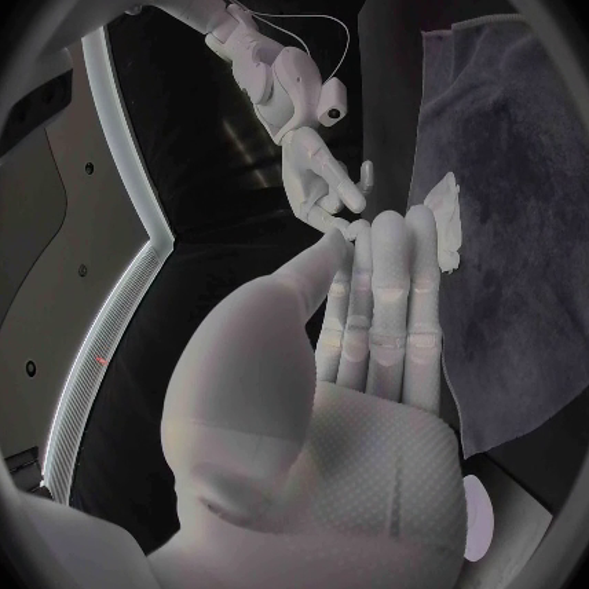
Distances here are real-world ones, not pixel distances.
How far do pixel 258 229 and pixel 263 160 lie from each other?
1.241ft

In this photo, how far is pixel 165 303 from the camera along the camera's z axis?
106.8 cm

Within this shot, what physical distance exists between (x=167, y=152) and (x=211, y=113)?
417 mm

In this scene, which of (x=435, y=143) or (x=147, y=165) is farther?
(x=147, y=165)

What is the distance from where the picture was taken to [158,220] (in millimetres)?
1241

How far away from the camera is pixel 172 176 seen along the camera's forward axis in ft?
3.61

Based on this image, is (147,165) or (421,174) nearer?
(421,174)

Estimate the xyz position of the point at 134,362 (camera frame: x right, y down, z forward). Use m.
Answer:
(-0.981, 0.331, 0.863)

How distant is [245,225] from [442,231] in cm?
128.5

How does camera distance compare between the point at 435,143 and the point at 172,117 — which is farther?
the point at 172,117

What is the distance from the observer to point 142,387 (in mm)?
782

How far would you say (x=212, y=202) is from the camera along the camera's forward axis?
3.991ft

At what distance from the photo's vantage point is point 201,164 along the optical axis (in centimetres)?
105.4

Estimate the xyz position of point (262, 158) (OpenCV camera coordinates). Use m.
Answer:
(-0.202, -0.673, 1.036)

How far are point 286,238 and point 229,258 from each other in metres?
0.39

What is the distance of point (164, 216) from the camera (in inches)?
50.46

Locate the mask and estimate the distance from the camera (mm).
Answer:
(443,219), 179 mm

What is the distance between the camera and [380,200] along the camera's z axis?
1.464 ft
